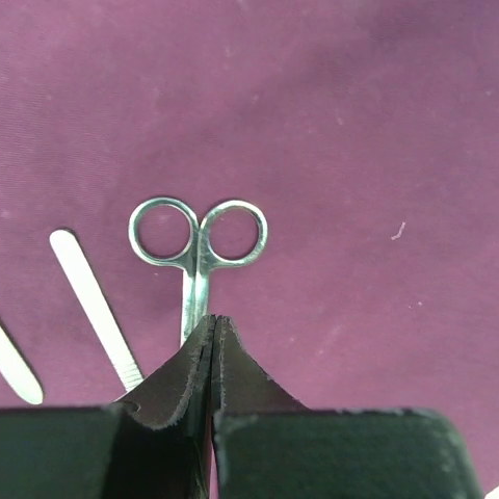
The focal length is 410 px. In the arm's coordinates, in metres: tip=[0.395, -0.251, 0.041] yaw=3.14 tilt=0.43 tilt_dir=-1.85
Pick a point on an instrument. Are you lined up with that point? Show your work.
Instrument: pixel (1, 350)
Spot straight below the gripper: (213, 289)
Error right in the picture ≈ -0.088 m
Error up in the picture ≈ -0.023 m
Picture right, in the arm's axes = (cos(yaw), sin(yaw)) = (cos(3.14), sin(3.14)) = (-1.000, 0.002)
Picture up, in the arm's axes = (-sin(yaw), cos(yaw)) = (-0.002, -1.000)
Move = error right × picture right + error up × picture up = -0.088 × (-1.000, 0.002) + (-0.023) × (-0.002, -1.000) = (0.088, 0.023) m
Goal = tip + move = (0.395, -0.251) + (0.088, 0.023) = (0.483, -0.228) m
Distance to move = √(0.088² + 0.023²) = 0.091 m
Lined up (within 0.02 m)? 0.091 ≥ 0.02, so no
